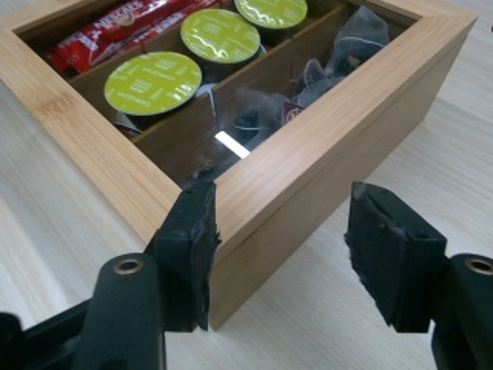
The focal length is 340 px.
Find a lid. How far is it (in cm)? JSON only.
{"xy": [153, 82], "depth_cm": 18.2}
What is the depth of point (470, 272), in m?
0.063
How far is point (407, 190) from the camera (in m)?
0.235
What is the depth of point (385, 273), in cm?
7.5
